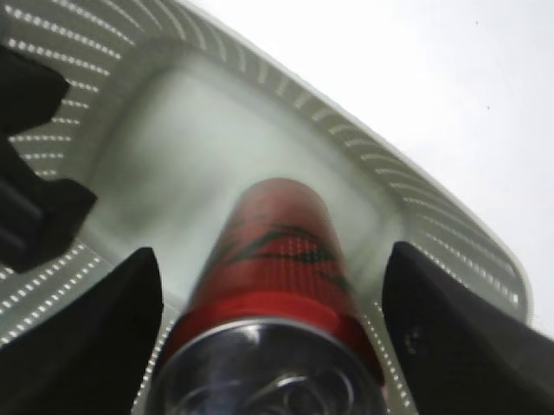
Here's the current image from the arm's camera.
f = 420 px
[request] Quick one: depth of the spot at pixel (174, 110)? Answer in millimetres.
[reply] 266 millimetres
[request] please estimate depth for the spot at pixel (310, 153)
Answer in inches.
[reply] 11 inches
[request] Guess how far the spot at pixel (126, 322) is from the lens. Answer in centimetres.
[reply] 10 centimetres
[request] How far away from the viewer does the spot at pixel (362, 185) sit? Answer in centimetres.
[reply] 27 centimetres
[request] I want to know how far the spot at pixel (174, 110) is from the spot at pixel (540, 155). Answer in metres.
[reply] 0.23 metres
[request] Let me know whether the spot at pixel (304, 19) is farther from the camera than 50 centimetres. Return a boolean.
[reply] False
